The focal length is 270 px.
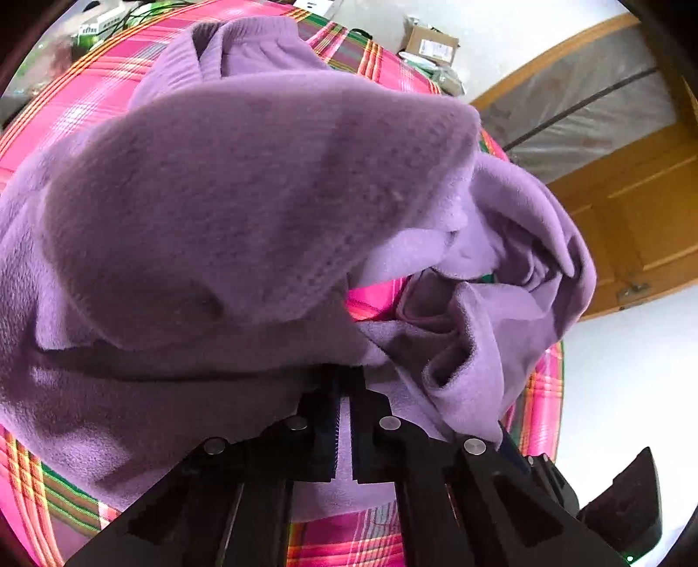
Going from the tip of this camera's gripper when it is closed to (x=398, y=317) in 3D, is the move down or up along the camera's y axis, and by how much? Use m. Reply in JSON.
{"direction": "up", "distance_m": 0.025}

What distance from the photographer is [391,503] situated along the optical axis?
12.7cm

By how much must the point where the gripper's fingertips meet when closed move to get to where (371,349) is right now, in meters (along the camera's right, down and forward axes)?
(0.011, -0.012, -0.009)

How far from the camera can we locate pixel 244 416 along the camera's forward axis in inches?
3.84

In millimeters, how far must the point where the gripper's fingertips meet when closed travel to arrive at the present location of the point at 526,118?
1804

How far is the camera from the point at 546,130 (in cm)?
105.2

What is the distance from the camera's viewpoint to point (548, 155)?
119.2cm

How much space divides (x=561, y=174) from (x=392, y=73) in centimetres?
178.0

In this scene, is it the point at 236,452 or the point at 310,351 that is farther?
the point at 310,351

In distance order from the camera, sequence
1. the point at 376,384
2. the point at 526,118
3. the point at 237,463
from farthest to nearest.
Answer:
1. the point at 526,118
2. the point at 376,384
3. the point at 237,463

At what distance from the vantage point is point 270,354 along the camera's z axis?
101 mm

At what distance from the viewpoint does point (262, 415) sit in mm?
100

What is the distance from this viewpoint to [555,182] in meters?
1.285

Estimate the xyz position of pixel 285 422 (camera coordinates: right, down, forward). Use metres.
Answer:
(-0.019, 0.038, 0.076)

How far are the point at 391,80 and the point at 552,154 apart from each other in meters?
1.685

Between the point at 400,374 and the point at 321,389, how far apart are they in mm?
47

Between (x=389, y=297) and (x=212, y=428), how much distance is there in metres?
0.120

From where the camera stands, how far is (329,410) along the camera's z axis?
0.086 meters

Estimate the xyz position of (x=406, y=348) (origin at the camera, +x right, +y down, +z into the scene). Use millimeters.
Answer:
(30, 25, 134)

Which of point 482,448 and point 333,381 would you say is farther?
point 333,381

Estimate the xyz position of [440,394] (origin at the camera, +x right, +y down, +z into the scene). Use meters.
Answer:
(0.039, 0.039, 0.103)

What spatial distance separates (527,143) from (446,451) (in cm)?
189.6

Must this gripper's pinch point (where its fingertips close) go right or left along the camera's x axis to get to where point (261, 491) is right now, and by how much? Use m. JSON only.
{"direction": "left", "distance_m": 0.020}

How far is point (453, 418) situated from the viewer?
108 millimetres

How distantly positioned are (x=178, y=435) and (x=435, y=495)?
0.097 metres

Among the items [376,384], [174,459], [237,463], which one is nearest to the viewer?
[237,463]
